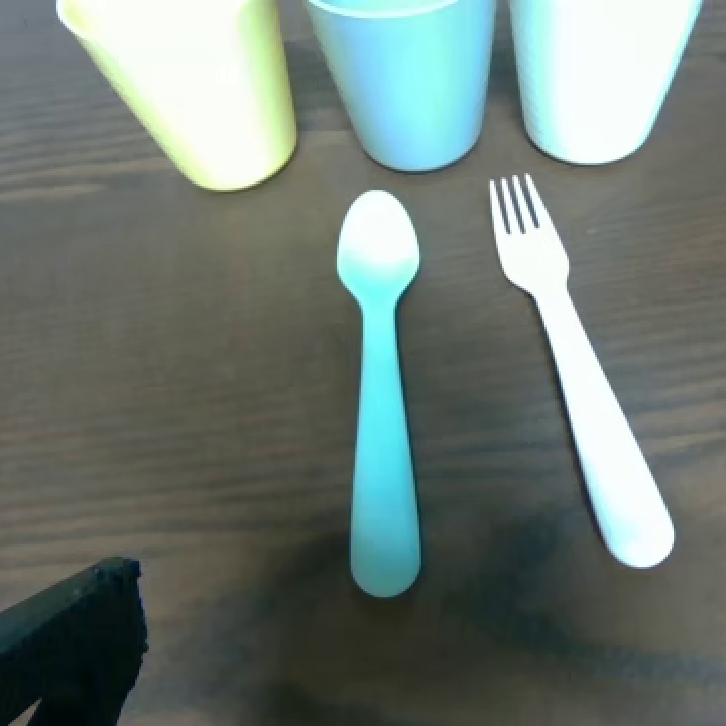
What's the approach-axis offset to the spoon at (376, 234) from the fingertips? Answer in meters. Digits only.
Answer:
0.191
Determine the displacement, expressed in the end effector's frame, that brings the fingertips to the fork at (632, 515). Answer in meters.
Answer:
0.059 right, 0.060 down, 0.092 forward
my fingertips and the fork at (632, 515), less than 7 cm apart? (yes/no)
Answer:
no
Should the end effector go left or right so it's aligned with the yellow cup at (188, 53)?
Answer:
left
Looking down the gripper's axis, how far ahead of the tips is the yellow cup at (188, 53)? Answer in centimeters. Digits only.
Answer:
18.1
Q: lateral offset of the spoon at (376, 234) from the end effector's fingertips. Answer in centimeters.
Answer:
2.8 left
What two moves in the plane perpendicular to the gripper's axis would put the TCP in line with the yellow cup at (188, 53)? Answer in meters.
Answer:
0.090 left, 0.070 up
